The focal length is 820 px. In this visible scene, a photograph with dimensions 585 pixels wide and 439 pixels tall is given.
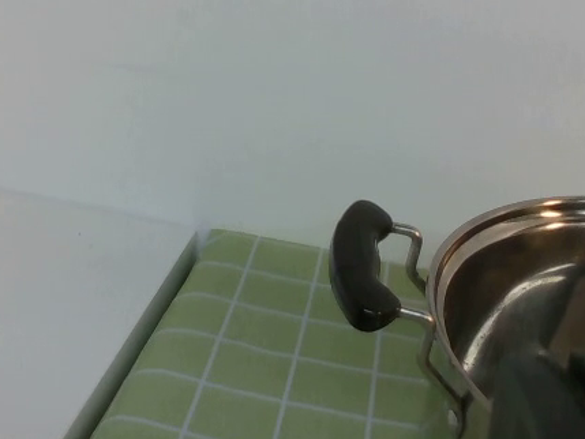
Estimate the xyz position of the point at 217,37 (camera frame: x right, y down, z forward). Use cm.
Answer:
(-5.4, -13.2, 59.3)

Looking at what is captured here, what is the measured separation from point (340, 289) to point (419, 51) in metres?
0.28

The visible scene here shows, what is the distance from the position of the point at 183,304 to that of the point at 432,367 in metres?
0.28

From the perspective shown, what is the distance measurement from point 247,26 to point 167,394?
26.2 cm

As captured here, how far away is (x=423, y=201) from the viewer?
2.042 feet

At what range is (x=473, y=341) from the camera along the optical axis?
1.457ft

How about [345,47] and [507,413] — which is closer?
[507,413]

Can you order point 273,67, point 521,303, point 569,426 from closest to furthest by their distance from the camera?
point 569,426
point 521,303
point 273,67

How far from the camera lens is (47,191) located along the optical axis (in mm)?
699

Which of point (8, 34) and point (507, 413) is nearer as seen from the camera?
point (507, 413)

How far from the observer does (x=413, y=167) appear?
2.003 feet

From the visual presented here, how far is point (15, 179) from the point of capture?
696 mm

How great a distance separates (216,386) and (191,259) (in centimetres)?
18.0

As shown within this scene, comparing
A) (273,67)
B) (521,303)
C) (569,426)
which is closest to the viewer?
(569,426)

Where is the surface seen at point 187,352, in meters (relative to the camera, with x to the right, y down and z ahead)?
(-0.070, 0.089, 0.549)

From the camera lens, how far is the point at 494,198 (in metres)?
0.61

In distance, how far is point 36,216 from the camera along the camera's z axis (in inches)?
27.78

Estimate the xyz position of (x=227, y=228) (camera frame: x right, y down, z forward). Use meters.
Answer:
(-0.054, 0.007, 0.681)

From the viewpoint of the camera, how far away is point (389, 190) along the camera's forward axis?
2.047 ft

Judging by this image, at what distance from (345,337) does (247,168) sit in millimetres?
155

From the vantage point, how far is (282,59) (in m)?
0.59

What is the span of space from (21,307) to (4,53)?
0.668 ft
